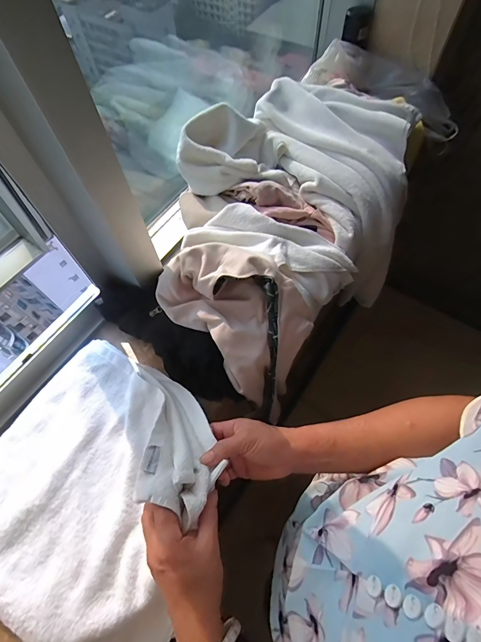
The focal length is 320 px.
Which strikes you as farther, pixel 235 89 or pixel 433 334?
pixel 433 334

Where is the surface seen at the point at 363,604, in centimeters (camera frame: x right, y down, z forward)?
(9.0, 20.8, 23.8)

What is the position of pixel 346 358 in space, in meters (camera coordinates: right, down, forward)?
(0.432, 0.152, 1.317)

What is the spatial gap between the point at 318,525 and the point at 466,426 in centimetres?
19.7

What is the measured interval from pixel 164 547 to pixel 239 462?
0.468 feet

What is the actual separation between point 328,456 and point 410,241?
1398mm

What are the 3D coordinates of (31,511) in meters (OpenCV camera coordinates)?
(-0.317, 0.290, 0.492)

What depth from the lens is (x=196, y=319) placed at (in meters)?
0.554

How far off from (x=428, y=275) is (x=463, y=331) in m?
0.323

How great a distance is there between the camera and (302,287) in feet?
2.170

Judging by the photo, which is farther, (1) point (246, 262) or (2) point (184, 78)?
(2) point (184, 78)

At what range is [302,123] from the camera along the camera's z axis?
2.555ft

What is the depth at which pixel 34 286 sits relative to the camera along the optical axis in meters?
0.715

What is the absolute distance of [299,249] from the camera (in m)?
0.666

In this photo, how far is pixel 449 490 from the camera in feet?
0.781

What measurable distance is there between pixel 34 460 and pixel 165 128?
69.5cm

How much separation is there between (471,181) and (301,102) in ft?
2.360

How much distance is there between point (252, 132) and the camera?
735 millimetres

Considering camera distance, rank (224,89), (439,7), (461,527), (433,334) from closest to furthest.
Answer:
(461,527), (439,7), (224,89), (433,334)

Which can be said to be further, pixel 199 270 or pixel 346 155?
pixel 346 155

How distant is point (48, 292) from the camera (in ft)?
2.375

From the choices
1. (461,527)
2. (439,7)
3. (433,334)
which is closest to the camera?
(461,527)

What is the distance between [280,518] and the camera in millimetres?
1242
